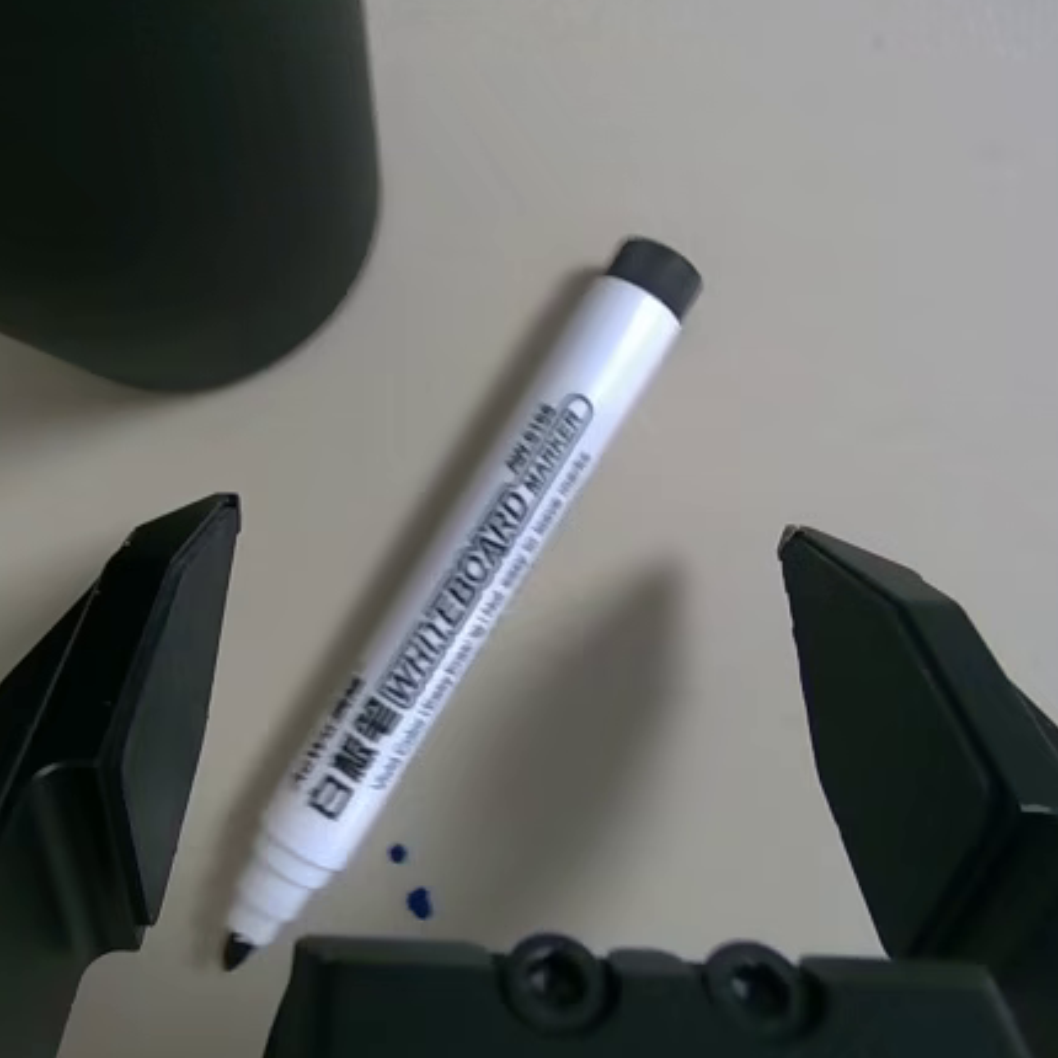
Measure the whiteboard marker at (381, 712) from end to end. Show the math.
Physical size ≈ 12.6 cm
Endpoints: (225, 962), (672, 249)
Apparent size = √((672 - 225)² + (962 - 249)²) = 842 px
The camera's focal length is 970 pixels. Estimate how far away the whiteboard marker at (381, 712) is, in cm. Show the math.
Depth = focal length × physical size / apparent size = 970 × 12.6 / 842 = 14.5 cm
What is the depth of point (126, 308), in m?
0.107
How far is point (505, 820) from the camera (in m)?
0.149
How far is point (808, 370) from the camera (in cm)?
15.3
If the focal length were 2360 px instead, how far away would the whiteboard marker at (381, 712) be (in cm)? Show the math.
Depth = focal length × physical size / apparent size = 2360 × 12.6 / 842 = 35.3 cm
